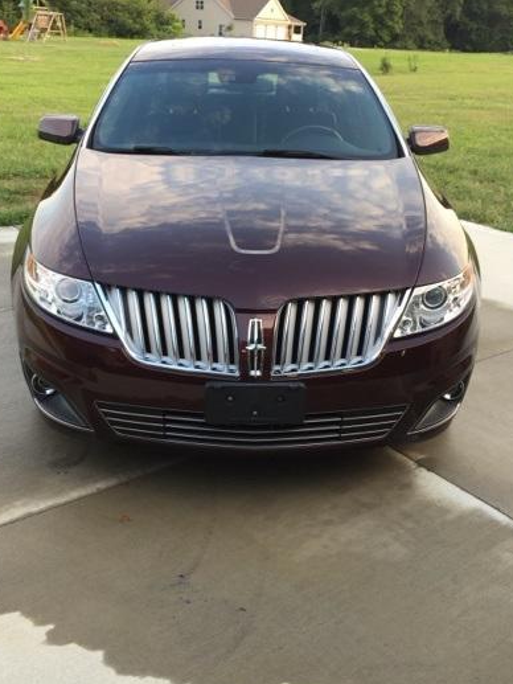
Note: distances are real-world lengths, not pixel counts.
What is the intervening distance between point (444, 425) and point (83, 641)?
1.51 metres

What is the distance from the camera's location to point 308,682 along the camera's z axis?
2.13 m

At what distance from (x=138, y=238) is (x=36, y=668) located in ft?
4.69

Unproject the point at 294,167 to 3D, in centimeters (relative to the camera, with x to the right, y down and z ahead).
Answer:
(17, -78, 359)

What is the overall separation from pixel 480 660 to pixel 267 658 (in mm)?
598

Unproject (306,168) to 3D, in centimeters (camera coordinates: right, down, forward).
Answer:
(22, -77, 359)

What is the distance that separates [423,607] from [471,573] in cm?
25

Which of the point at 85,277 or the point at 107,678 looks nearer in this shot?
the point at 107,678

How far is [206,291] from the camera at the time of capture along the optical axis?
102 inches

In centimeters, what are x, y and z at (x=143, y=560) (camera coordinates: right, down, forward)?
(-36, 70, 256)

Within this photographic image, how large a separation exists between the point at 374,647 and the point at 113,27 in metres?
64.8

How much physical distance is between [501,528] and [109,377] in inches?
57.5

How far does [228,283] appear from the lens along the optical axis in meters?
2.61

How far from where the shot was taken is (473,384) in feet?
12.8

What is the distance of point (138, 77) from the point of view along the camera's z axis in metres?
4.35

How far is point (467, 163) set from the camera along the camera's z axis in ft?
32.6

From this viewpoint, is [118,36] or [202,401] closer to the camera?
[202,401]

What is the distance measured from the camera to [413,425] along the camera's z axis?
2.84 m

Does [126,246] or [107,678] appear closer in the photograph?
[107,678]

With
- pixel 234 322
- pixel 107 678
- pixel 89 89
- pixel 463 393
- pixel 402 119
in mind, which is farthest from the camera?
pixel 89 89

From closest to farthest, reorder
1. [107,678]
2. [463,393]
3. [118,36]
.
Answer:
1. [107,678]
2. [463,393]
3. [118,36]

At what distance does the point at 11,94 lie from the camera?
15.4 metres

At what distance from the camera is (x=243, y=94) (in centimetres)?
420
